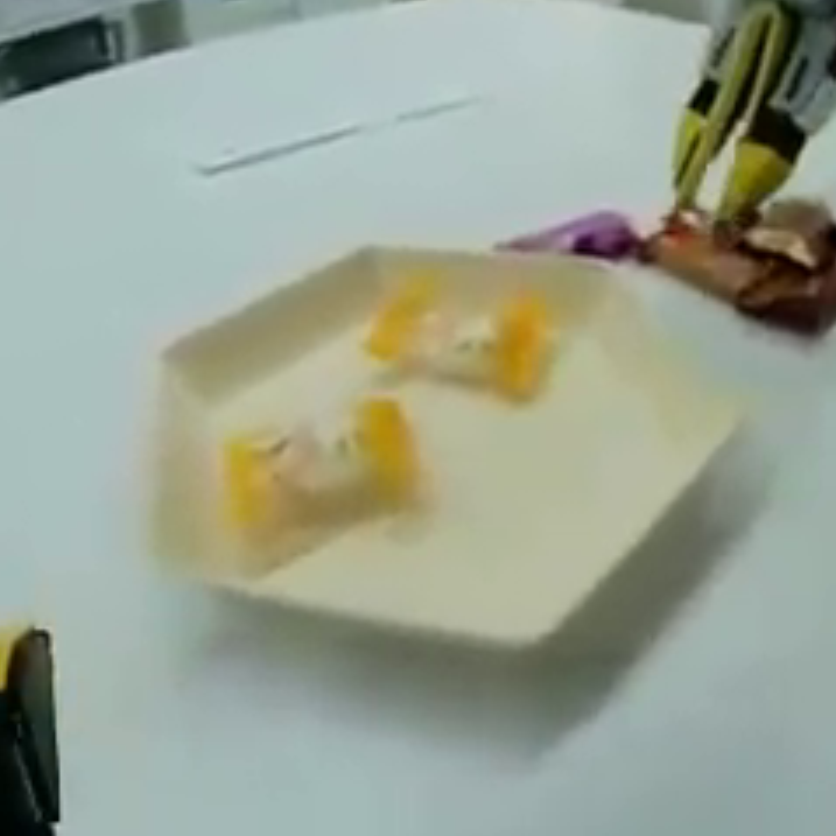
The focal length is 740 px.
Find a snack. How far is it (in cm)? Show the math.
Position in the image: (501, 351)
Endpoints: (381, 311), (550, 356)
Size in pixels = sqrt((550 - 381)**2 + (356 - 311)**2) = 175 px
True size ~ 7.6 cm
Distance = focal length * true size / size in pixels = 740 * 7.6 / 175 = 32.1 cm
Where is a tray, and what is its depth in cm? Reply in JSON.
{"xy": [554, 487], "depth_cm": 25.8}
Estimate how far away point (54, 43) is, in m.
2.79
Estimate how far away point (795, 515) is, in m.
0.24
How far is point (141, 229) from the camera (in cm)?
47.5
